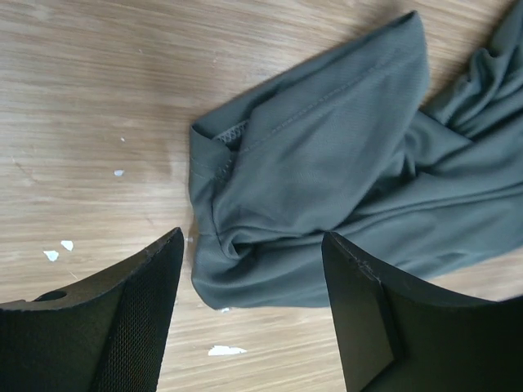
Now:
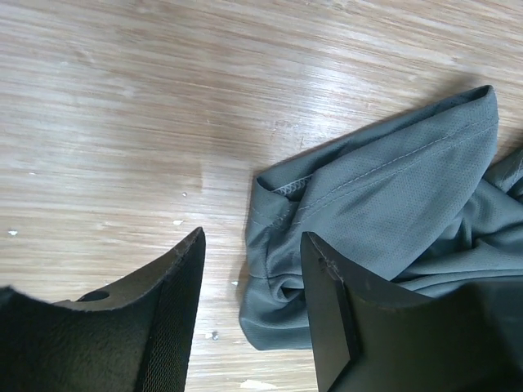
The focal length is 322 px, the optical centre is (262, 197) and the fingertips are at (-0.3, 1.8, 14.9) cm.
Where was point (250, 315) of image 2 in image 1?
[202, 276]
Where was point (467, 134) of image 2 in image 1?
[398, 61]
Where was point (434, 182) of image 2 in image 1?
[371, 114]
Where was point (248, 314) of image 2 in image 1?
[200, 275]
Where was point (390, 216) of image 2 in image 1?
[333, 154]
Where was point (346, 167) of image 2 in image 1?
[283, 105]
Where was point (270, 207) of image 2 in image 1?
[211, 156]
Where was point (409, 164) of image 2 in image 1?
[346, 97]
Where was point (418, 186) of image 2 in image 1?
[357, 120]
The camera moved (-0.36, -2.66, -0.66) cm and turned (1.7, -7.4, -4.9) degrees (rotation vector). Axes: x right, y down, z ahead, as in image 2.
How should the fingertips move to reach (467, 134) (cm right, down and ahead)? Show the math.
Match in image 1: (398, 61)
Lens distortion: small
With the camera's turn undone = (398, 61) rotated by (-1.7, 7.4, 4.9) degrees = (460, 78)
Parallax in y = 78 - 134 = -56 px
Pixels from centre = 78 - 197 = -119 px
Depth = (focal length * move down - pixels from centre * move ahead) / parallax = (322 * (-2.66) - (-119) * (-0.66)) / (-56) = (-856.52 - 78.54) / (-56) = -935.06 / (-56) = 16.7 cm
Right of the camera ~ 10.8 cm
Down from the camera ~ -3.3 cm
From the fingertips = (right, down, depth) - fingertips = (10.8, -3.3, 16.7) - (-0.3, 1.8, 14.9) = (11.1, -5.1, 1.8) cm
Would closing now pinch that exact spot? no
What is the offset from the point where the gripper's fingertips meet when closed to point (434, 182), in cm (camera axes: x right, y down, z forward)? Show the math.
Match in image 1: (371, 114)
Lens distortion: small
With the camera's turn undone = (371, 114) rotated by (-1.7, 7.4, 4.9) degrees = (426, 132)
Parallax in y = 132 - 182 = -50 px
Pixels from centre = 132 - 197 = -65 px
Depth = (focal length * move down - pixels from centre * move ahead) / parallax = (322 * (-2.66) - (-65) * (-0.66)) / (-50) = (-856.52 - 42.9) / (-50) = -899.42 / (-50) = 18.0 cm
Right of the camera = (x - centre x) * depth / focal length = (434 - 262) * 18.0 / 322 = 9.6 cm
Down from the camera = (y - centre y) * depth / focal length = (182 - 197) * 18.0 / 322 = -0.8 cm
From the fingertips = (right, down, depth) - fingertips = (9.6, -0.8, 18.0) - (-0.3, 1.8, 14.9) = (9.9, -2.6, 3.1) cm
Would closing now pinch that exact spot? no
